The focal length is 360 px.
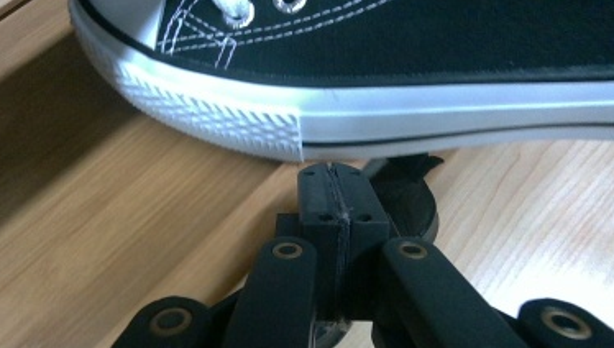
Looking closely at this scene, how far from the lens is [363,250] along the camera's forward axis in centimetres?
7.9

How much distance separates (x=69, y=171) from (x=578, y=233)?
0.35 meters

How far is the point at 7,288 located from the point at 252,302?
0.12 meters

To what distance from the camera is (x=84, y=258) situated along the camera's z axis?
124 mm

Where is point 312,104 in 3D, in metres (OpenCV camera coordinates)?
(0.002, -0.023, 0.116)

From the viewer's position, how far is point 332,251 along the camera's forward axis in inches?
3.12

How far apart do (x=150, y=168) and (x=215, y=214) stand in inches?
1.44

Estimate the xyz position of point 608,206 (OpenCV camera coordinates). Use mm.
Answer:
(244, 26, 294)

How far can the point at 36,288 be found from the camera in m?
0.12

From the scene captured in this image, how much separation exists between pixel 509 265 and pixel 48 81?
329 mm

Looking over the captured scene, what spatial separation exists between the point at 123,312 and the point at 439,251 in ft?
0.33

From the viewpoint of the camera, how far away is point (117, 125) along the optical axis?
0.498ft

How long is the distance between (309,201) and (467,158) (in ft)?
0.92

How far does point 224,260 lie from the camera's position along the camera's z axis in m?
0.12

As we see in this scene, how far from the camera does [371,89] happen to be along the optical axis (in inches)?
4.47

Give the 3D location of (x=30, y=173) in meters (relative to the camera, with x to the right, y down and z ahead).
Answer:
(-0.116, 0.000, 0.144)

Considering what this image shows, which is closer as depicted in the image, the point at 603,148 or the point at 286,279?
the point at 286,279

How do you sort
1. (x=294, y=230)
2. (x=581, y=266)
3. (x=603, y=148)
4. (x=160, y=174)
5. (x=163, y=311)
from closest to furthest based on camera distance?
(x=163, y=311) → (x=294, y=230) → (x=160, y=174) → (x=581, y=266) → (x=603, y=148)

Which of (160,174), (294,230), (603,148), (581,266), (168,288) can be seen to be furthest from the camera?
(603,148)

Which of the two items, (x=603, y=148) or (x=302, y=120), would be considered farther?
(x=603, y=148)

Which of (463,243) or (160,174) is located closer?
(160,174)

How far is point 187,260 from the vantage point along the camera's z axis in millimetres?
119

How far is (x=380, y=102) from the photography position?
114 millimetres
